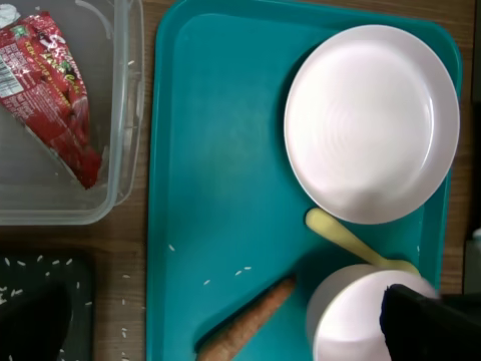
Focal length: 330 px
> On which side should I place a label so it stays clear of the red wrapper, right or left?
right
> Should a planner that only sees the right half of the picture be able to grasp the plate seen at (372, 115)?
yes
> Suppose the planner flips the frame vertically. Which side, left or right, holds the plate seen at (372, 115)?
right
